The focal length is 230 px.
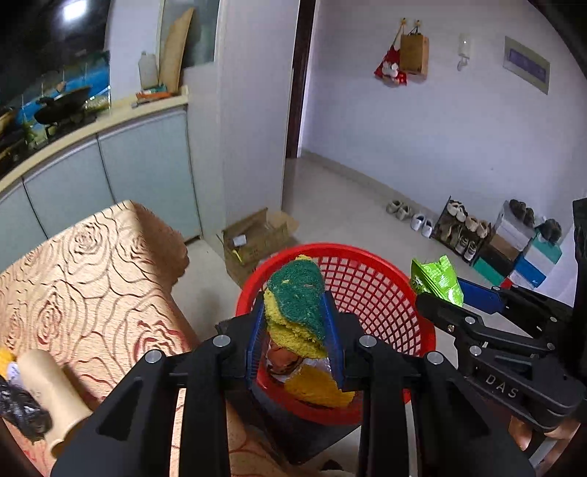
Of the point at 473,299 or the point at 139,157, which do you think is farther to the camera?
the point at 139,157

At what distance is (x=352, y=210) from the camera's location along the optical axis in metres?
1.569

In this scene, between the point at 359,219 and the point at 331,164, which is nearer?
the point at 359,219

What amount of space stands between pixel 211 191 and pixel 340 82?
1.542 meters

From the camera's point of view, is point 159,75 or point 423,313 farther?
point 159,75

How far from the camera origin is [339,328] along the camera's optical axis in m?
0.086

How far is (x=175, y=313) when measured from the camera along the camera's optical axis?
0.187 meters

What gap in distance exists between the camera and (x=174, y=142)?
0.772 m

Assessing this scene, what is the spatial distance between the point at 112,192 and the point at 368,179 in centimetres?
184.7

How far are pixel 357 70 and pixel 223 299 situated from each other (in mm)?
1907

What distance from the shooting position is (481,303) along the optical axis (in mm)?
126

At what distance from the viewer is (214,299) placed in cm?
94.4

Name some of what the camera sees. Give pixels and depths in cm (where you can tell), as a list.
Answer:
- crumpled black bag [18,415]
- cardboard tube [51,389]
- scouring sponge [297,305]: 10.9 cm
- rose-patterned tablecloth [92,279]

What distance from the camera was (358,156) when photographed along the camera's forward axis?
1832 millimetres

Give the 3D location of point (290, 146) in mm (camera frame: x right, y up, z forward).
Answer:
(-28, 970, 2104)

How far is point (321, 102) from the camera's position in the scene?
1.787 meters

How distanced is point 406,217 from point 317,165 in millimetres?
998

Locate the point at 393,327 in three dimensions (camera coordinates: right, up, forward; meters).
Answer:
(0.135, -0.113, 0.271)
